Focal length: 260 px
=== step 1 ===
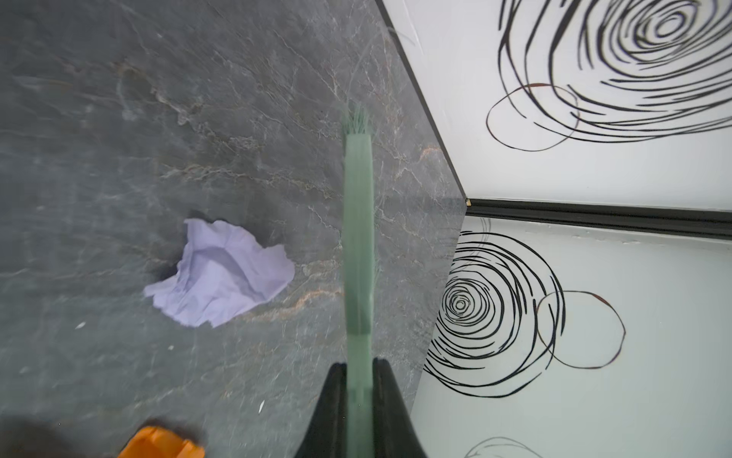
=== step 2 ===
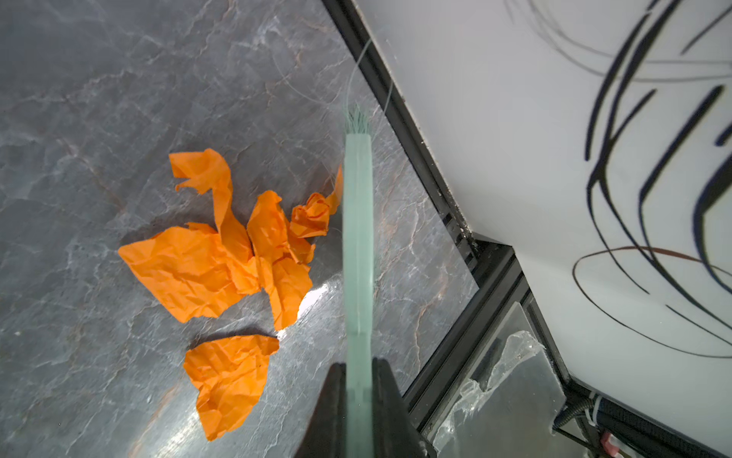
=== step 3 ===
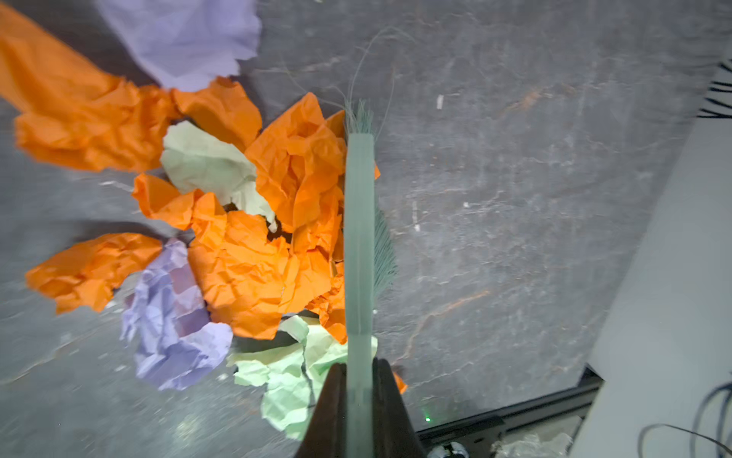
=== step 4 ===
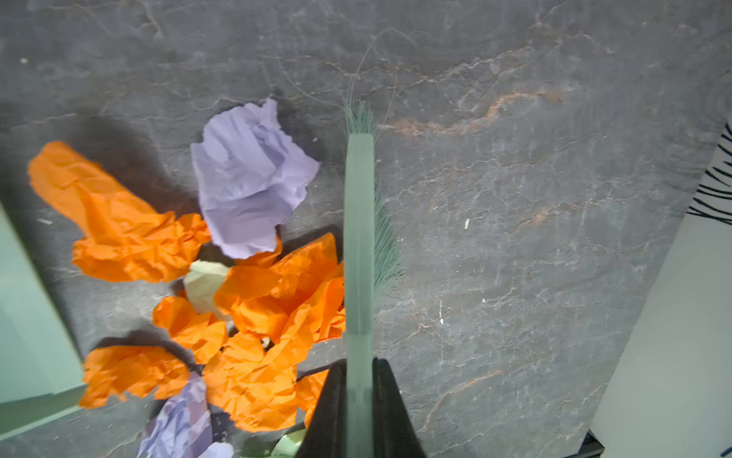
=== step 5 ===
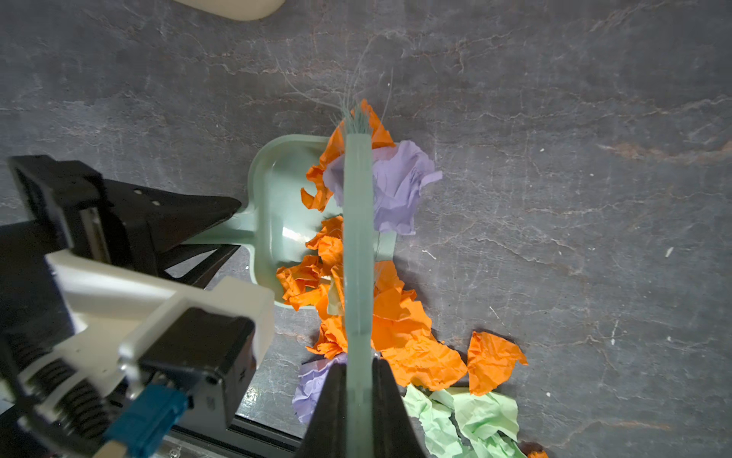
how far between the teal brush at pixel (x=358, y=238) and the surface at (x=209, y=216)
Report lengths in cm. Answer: around 13.6 centimeters
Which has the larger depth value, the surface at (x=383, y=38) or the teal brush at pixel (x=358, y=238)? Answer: the surface at (x=383, y=38)
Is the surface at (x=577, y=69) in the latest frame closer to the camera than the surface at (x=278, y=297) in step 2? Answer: nope
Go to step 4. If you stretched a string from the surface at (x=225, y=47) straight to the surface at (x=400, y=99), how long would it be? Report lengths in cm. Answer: around 10.9 centimeters
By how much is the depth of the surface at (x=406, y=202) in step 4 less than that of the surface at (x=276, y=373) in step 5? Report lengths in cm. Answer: 8.4 centimeters
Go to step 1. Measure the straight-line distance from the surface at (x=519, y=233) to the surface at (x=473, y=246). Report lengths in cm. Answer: around 9.4 centimeters
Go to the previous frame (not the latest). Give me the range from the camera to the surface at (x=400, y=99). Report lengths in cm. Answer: around 17.7 centimeters
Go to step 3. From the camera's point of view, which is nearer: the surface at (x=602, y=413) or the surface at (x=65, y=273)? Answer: the surface at (x=65, y=273)
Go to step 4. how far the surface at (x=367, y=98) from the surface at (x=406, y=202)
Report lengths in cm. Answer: around 7.5 centimeters
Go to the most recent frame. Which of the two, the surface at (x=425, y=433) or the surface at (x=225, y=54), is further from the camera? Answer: the surface at (x=425, y=433)
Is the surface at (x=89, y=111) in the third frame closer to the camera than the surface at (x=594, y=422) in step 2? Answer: yep
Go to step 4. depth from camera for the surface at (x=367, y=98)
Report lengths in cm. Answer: around 17.0 centimeters
